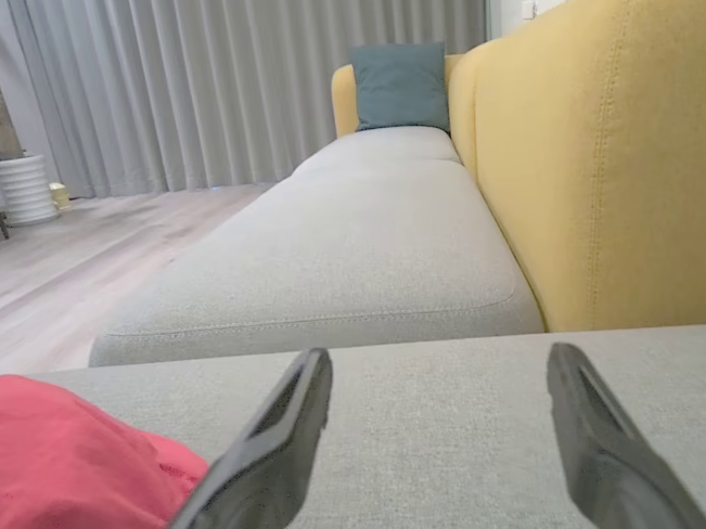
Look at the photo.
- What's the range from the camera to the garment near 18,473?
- ~17.1 centimetres.
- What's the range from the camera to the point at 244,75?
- ~378.3 centimetres.
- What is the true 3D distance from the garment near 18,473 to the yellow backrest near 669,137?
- ~52.0 centimetres.
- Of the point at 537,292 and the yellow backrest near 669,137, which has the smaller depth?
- The yellow backrest near 669,137.
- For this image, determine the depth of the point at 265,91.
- ~380.0 centimetres.
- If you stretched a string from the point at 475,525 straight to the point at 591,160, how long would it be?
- ~39.7 centimetres.
